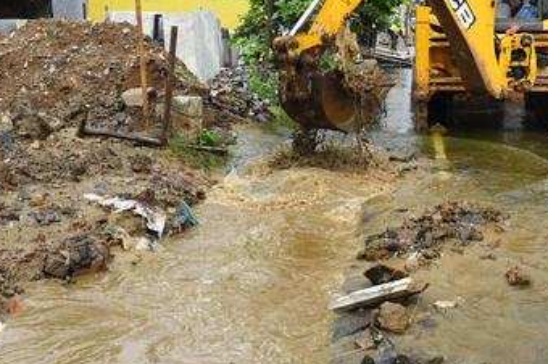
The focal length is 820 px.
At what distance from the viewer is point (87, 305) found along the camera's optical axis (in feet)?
18.2

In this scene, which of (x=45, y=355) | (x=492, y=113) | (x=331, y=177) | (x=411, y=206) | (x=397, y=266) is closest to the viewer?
(x=45, y=355)

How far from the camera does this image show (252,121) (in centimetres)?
1331

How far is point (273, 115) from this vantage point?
543 inches

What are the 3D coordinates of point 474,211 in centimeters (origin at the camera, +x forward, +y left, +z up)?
(704, -174, -26)

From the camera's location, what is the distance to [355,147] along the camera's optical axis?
9599 millimetres

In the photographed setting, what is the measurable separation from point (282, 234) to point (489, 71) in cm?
439

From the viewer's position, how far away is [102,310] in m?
5.48

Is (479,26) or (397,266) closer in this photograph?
(397,266)

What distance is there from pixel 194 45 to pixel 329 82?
25.8 feet

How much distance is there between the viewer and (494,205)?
7679mm

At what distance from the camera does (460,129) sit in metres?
12.4

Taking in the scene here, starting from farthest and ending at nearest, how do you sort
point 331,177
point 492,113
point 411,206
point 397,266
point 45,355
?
point 492,113 → point 331,177 → point 411,206 → point 397,266 → point 45,355

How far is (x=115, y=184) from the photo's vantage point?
26.5ft

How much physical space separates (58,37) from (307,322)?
9890mm

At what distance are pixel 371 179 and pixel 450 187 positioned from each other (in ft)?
2.95

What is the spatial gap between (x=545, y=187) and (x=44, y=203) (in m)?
5.00

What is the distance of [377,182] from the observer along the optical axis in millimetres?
8799

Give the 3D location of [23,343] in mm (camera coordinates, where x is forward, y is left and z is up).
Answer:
(5012, 1446, -932)

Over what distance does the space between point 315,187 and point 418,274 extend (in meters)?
3.08

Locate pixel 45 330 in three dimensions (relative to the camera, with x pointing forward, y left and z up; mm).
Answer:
(5170, 1361, -888)

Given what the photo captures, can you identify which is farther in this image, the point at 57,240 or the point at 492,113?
the point at 492,113

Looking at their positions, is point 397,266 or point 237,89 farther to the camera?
point 237,89
